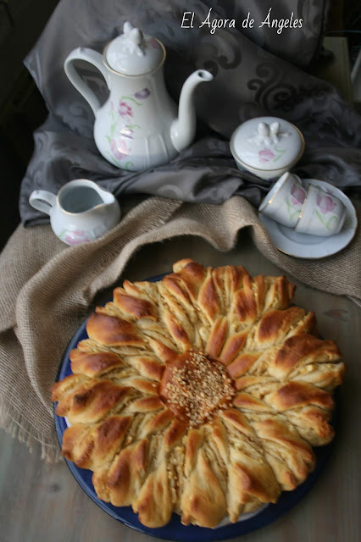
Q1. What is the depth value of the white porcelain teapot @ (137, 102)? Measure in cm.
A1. 104.6 cm

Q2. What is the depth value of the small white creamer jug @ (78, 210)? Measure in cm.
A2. 108.1 cm

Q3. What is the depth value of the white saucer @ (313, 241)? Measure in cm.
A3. 105.6 cm

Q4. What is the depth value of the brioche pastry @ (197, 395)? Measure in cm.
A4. 87.7 cm

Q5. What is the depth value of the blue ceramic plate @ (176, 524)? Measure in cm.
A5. 84.6 cm

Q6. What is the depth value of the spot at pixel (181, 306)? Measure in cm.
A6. 92.5 cm

